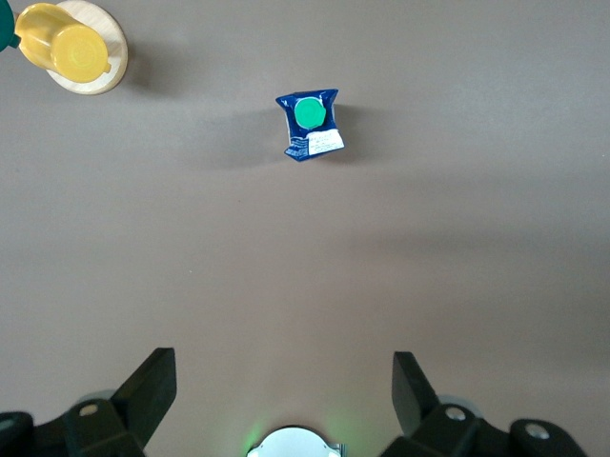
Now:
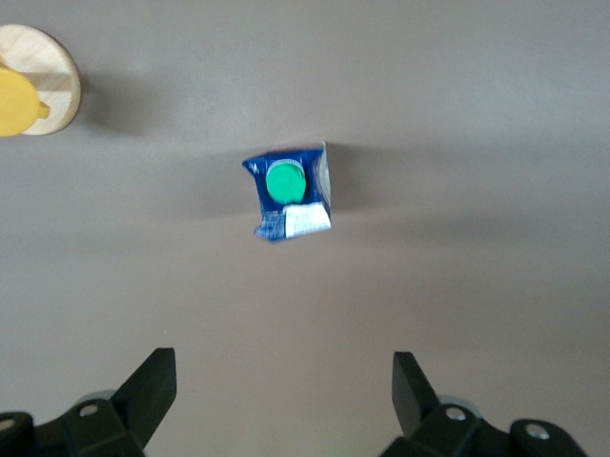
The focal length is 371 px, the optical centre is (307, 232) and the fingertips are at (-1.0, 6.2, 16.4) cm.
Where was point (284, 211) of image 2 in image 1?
[307, 137]
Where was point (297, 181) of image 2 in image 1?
[319, 110]
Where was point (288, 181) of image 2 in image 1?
[312, 110]
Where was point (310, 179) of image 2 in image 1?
[328, 111]
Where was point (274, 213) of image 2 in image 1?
[300, 139]
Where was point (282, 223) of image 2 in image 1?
[306, 145]
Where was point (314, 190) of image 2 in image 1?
[331, 120]
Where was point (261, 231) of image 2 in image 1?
[290, 151]
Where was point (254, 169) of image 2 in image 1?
[284, 104]
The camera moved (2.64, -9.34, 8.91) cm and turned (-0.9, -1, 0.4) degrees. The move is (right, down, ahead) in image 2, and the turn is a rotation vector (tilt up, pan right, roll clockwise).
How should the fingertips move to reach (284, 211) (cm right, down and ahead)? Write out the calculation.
Match in image 1: (307, 137)
Lens distortion: small
With the camera's turn undone = (307, 137) rotated by (0.9, 1, -0.4) degrees = (313, 131)
Shift in y = 131 - 211 = -80 px
Pixels from centre = 131 - 232 = -101 px
Depth = (focal length × move down - pixels from centre × move ahead) / shift = (371 × (-9.34) - (-101) × 8.91) / (-80) = (-3465.14 - (-899.91)) / (-80) = -2565.23 / (-80) = 32.1 cm
Right of the camera = (x - centre x) × depth / focal length = (284 - 307) × 32.1 / 371 = -2.0 cm
Down from the camera = (y - centre y) × depth / focal length = (211 - 232) × 32.1 / 371 = -1.8 cm
From the fingertips = (right, down, depth) - fingertips = (-2.0, -1.8, 32.1) - (-1.0, 6.2, 16.4) = (-1.0, -8.0, 15.7) cm
Is that point where the fingertips would close? no
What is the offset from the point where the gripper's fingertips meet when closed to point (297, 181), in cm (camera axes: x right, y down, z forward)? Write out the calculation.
Match in image 1: (319, 110)
Lens distortion: small
With the camera's turn undone = (319, 110) rotated by (0.9, 1, -0.4) degrees = (325, 103)
Shift in y = 103 - 181 = -78 px
Pixels from centre = 103 - 232 = -129 px
Depth = (focal length × move down - pixels from centre × move ahead) / shift = (371 × (-9.34) - (-129) × 8.91) / (-78) = (-3465.14 - (-1149.39)) / (-78) = -2315.75 / (-78) = 29.7 cm
Right of the camera = (x - centre x) × depth / focal length = (297 - 307) × 29.7 / 371 = -0.8 cm
Down from the camera = (y - centre y) × depth / focal length = (181 - 232) × 29.7 / 371 = -4.1 cm
From the fingertips = (right, down, depth) - fingertips = (-0.8, -4.1, 29.7) - (-1.0, 6.2, 16.4) = (0.2, -10.3, 13.3) cm
Is that point where the fingertips would close? no
